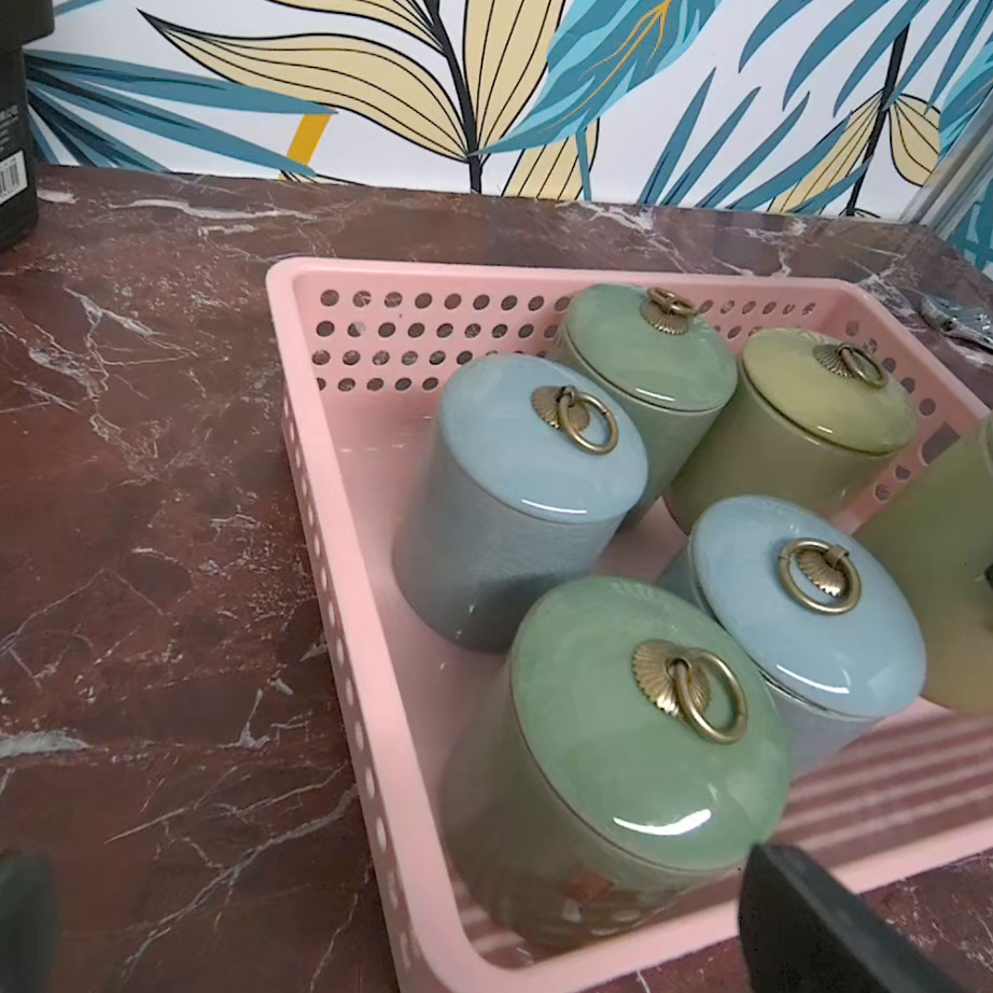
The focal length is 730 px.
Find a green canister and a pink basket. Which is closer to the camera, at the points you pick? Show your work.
Green canister: pixel (616, 781), depth ≈ 18.0 cm
Pink basket: pixel (947, 785), depth ≈ 30.7 cm
Depths: 18.0 < 30.7
Closer: green canister
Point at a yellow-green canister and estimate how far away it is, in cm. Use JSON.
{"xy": [817, 418], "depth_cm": 30.7}
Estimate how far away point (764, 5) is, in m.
0.578
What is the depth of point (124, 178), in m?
0.474
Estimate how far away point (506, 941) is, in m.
0.233
